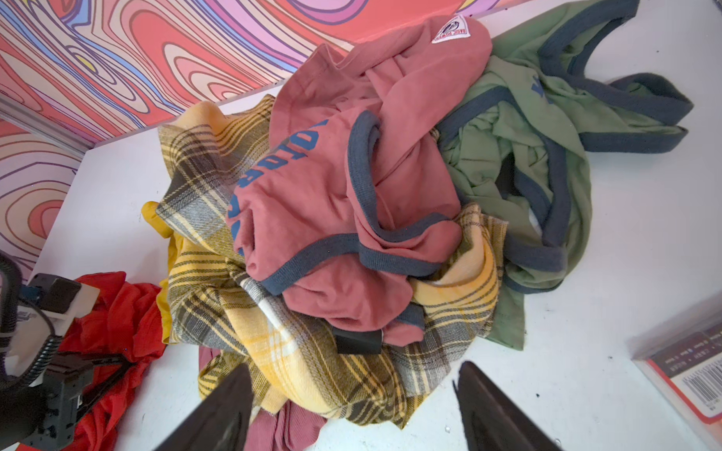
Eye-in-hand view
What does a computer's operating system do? It manages the computer's hardware and lets other programs run on it.
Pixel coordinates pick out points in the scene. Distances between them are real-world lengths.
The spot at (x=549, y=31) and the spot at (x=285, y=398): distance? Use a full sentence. The vector from the spot at (x=549, y=31) to the spot at (x=285, y=398) has a length of 39.1 centimetres.
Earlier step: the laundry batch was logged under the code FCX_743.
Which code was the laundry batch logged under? The laundry batch was logged under the code FCX_743.
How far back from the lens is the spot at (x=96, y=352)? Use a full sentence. The distance between the lens and the spot at (x=96, y=352) is 29.9 centimetres.
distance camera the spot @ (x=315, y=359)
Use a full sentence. Measured from the camera, the spot @ (x=315, y=359) is 19.4 centimetres away.
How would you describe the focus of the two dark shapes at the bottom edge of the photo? Blurry and out of focus
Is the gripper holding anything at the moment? No, the gripper doesn't appear to be holding anything.
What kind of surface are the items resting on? A plain white surface
